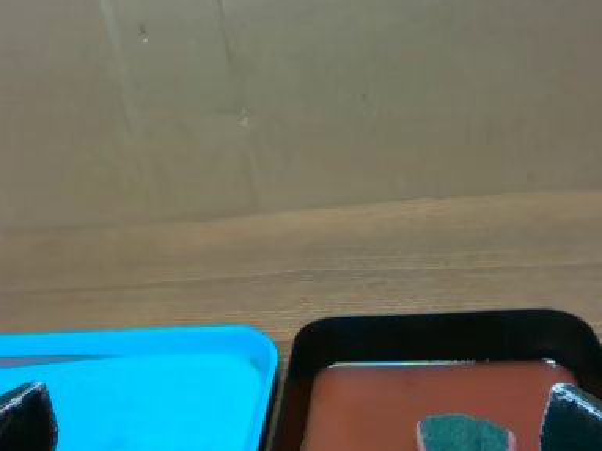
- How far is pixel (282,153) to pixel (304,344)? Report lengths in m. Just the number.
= 0.327
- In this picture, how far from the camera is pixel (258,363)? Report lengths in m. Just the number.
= 0.386
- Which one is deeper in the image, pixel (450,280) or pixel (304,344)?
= pixel (450,280)
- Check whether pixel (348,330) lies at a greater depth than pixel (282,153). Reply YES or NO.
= NO
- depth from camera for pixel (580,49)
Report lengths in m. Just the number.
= 0.538
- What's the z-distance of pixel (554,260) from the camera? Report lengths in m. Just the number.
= 0.463
